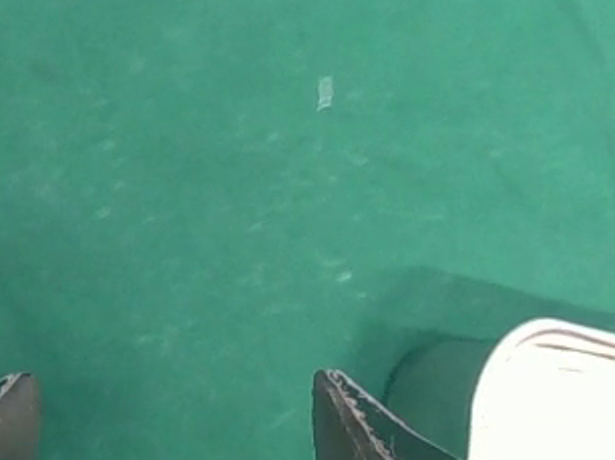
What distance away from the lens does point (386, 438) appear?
108mm

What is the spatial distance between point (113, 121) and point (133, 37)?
24 millimetres

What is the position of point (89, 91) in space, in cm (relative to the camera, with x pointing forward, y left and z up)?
(20.0, 5.7, 3.6)

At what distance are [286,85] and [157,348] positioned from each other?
8.8 centimetres

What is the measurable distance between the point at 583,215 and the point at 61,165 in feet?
0.670

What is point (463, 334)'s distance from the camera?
0.883 feet

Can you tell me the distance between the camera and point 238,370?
21.8cm

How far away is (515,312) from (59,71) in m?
0.177

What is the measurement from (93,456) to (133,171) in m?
0.075

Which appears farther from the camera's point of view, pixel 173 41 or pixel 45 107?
pixel 173 41

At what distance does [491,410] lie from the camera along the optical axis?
0.804 ft

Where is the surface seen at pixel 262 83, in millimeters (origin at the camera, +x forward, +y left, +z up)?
(232, 14, 43)

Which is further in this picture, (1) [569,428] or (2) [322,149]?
(1) [569,428]

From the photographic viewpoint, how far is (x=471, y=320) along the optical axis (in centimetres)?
27.2

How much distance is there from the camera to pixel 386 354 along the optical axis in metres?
0.250

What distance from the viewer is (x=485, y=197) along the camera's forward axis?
0.923 feet

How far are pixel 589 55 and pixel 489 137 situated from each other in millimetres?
70

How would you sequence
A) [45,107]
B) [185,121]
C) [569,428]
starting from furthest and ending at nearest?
[569,428]
[185,121]
[45,107]

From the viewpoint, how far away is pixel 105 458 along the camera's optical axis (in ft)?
0.634

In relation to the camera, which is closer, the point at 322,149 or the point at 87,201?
the point at 87,201

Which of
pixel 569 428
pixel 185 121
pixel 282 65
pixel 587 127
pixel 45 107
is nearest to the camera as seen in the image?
pixel 45 107

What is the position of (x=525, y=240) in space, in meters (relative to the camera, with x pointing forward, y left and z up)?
(0.291, -0.077, -0.004)

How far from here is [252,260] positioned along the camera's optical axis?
0.736ft
